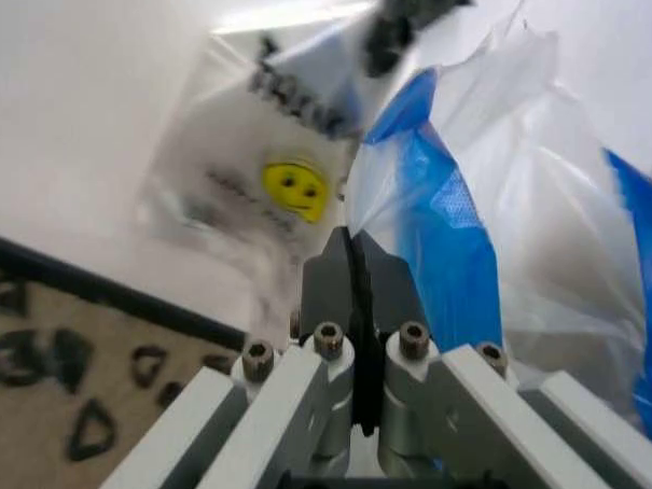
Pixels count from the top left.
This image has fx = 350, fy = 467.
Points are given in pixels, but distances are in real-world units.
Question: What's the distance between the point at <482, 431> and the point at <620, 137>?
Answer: 0.646 m.

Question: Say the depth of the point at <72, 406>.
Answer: 0.490 m.

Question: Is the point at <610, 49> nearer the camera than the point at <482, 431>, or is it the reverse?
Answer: The point at <482, 431>.

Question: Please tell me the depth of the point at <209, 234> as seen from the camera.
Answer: 0.520 m.

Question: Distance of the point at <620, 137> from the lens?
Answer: 0.538 m.

